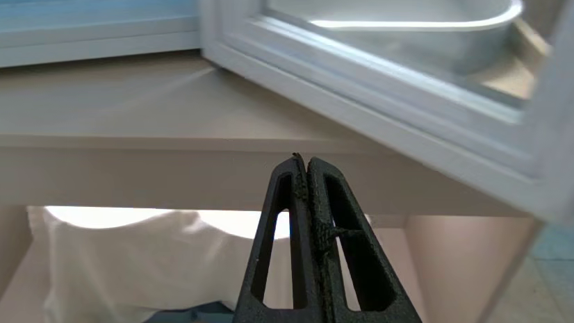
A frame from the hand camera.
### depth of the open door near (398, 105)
354 millimeters

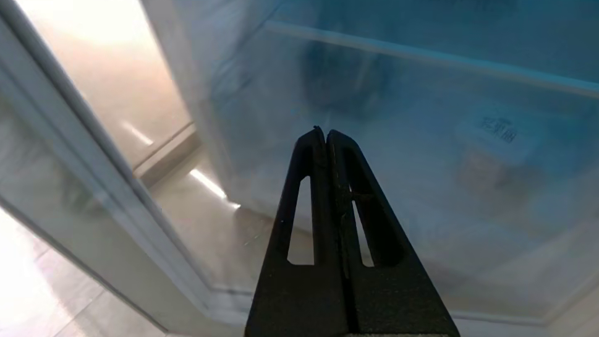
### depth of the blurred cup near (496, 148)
362 millimeters

